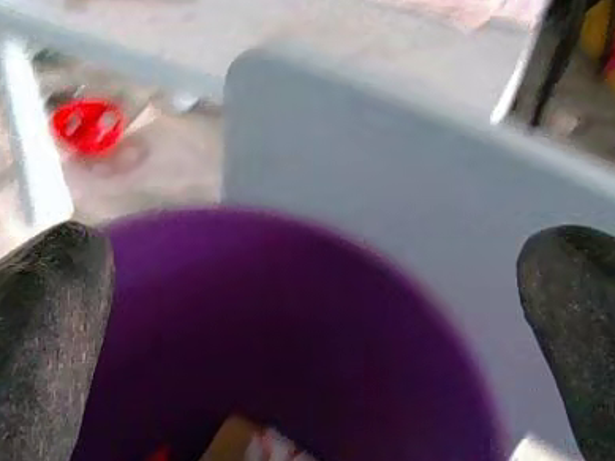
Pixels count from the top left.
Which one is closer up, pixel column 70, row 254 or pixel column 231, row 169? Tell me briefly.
It's pixel column 70, row 254.
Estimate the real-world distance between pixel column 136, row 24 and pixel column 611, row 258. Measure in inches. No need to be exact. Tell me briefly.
Looks like 32 inches.
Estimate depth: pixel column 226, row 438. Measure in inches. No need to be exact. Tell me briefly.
I'd say 21 inches.
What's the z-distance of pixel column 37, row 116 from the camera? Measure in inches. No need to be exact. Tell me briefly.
I'd estimate 39 inches.
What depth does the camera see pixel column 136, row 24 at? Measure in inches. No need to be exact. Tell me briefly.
Somewhere near 32 inches.
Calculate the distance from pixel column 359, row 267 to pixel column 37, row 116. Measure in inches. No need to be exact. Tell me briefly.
About 32 inches apart.
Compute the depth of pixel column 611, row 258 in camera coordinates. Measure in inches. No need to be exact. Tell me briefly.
I'd say 3 inches.
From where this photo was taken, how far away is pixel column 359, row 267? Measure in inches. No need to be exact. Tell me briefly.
15 inches.
